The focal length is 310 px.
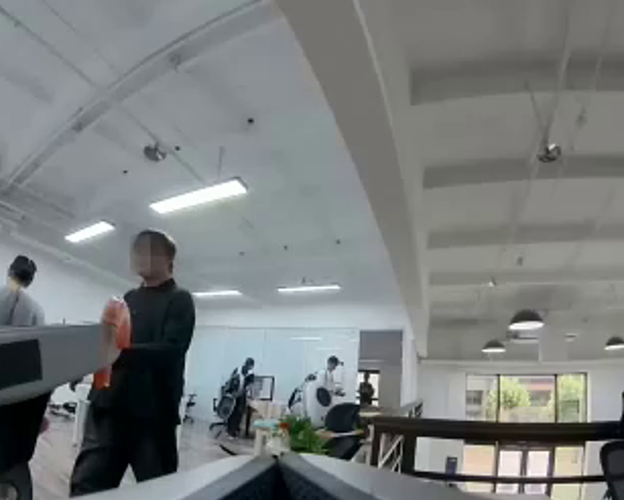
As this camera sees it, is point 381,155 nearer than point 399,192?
Yes

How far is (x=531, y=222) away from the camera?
14.632 ft

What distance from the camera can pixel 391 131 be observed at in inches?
51.52

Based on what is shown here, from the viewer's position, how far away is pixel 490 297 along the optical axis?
21.465 feet

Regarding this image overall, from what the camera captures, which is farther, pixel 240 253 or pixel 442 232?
pixel 240 253

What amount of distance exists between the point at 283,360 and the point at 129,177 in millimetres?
4395

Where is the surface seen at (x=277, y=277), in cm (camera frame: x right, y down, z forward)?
(-76.0, 59.9, 675.9)

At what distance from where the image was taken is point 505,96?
250.9 centimetres

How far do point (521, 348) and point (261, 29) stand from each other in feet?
26.21

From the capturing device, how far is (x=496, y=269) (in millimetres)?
5778

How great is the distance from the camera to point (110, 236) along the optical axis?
18.312ft

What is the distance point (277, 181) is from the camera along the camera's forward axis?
13.725ft

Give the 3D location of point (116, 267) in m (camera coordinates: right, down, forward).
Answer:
(-4.029, 0.249, 5.641)

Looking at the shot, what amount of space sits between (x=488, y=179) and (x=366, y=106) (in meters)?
3.22

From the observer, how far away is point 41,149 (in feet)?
9.49

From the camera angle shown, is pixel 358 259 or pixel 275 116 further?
pixel 358 259

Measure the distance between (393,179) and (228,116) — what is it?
2.29 metres

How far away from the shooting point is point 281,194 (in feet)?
14.59

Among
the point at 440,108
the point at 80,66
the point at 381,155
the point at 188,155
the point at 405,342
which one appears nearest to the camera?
the point at 381,155

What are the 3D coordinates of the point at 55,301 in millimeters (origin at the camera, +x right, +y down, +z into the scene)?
(-4727, 799, 4516)

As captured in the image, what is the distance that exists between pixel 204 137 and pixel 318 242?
2918 mm

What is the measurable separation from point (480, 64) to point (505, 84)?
304 mm

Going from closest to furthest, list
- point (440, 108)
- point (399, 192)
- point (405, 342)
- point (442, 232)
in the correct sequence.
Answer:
point (399, 192)
point (440, 108)
point (442, 232)
point (405, 342)
